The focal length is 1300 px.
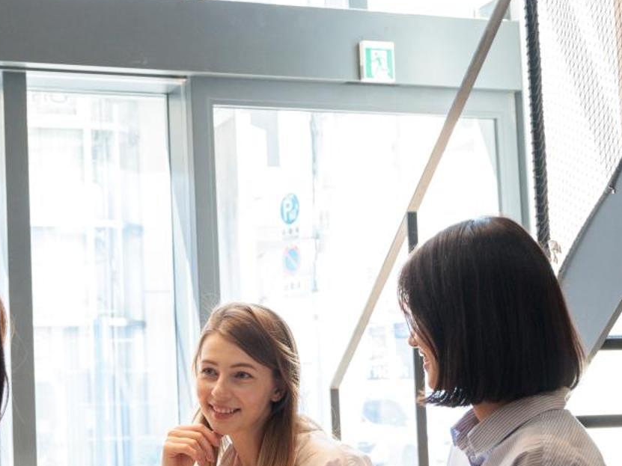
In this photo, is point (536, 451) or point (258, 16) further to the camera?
point (258, 16)

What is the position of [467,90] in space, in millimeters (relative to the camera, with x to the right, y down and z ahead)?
(449, -408, 3828)

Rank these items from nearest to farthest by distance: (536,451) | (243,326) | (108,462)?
(536,451)
(243,326)
(108,462)

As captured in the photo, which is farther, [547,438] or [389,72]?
[389,72]

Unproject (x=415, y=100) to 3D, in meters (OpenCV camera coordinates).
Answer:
(0.46, -0.58, 5.87)

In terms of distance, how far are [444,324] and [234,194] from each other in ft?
12.2

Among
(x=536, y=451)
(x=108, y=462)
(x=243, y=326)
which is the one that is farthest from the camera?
(x=108, y=462)

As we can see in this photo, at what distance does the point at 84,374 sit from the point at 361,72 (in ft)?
5.73

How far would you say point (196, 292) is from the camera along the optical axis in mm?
5317

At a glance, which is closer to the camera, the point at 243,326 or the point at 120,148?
the point at 243,326

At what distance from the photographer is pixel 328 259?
574 cm

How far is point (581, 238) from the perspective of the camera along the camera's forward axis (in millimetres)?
3532

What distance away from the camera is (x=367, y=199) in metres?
5.88

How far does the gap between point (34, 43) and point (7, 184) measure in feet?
1.84

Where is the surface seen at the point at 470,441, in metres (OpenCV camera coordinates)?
(0.23, 0.30, 1.86)

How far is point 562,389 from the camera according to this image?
72.5 inches

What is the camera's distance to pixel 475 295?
1821mm

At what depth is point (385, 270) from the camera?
4127 mm

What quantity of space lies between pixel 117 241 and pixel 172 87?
27.2 inches

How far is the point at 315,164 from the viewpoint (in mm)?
5742

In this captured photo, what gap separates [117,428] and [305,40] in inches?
71.2

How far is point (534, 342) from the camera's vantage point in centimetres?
183

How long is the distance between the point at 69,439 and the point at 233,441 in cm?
272
